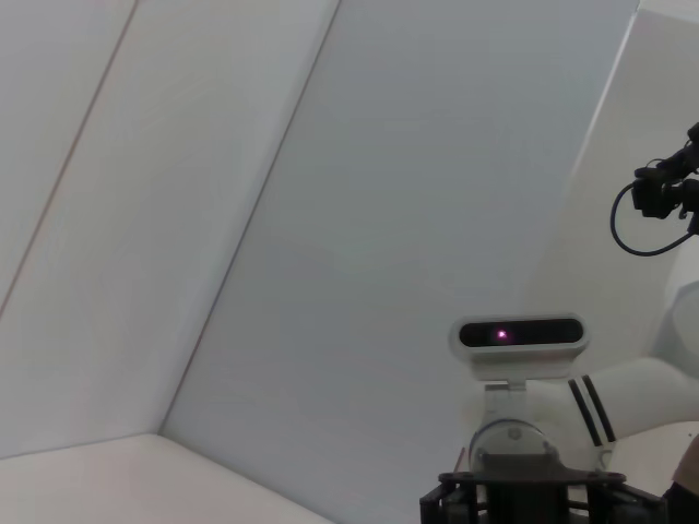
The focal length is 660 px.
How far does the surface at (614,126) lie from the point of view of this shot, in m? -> approx. 1.773 meters
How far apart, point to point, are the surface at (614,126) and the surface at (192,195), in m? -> approx. 1.373 meters
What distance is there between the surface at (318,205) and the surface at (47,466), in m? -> approx. 0.458 meters
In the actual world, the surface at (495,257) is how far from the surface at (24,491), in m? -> approx. 0.580 meters
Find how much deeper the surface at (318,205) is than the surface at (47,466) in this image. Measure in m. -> approx. 0.271 meters
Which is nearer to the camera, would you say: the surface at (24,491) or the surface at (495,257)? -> the surface at (24,491)
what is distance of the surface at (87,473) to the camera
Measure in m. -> approx. 0.660 meters
